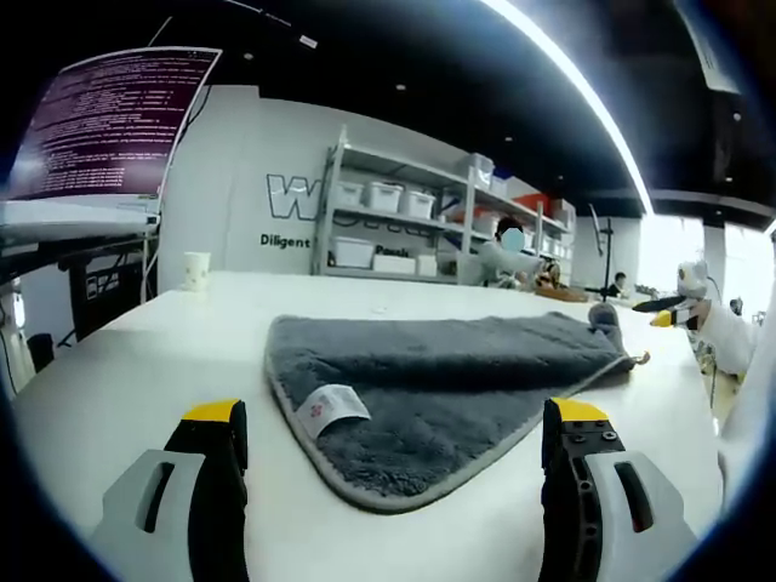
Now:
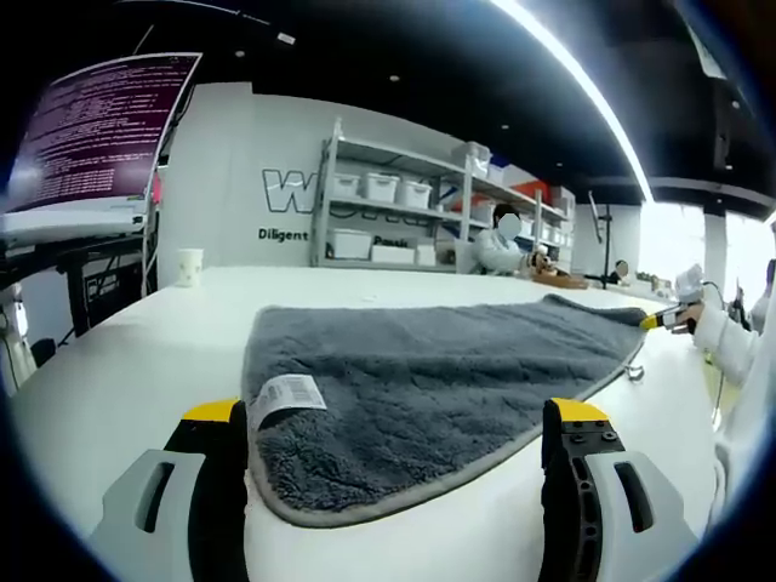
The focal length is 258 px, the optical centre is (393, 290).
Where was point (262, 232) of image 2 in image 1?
[264, 237]
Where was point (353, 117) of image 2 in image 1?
[358, 125]
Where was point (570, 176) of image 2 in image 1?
[571, 189]
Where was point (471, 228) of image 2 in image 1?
[472, 239]
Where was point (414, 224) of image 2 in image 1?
[415, 234]
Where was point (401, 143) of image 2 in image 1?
[405, 153]
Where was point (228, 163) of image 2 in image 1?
[233, 166]
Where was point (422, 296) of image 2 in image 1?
[427, 307]
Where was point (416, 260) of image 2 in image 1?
[417, 270]
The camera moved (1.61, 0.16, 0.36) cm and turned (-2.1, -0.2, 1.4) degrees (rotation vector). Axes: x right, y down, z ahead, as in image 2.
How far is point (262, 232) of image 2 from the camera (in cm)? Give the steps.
Same point in image 1: (264, 237)
Lens distortion: too large to triangulate
Depth by eye ≈ 235.3 cm
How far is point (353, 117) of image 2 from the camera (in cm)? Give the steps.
Same point in image 1: (358, 125)
Lens distortion: too large to triangulate
Depth by eye ≈ 253.1 cm
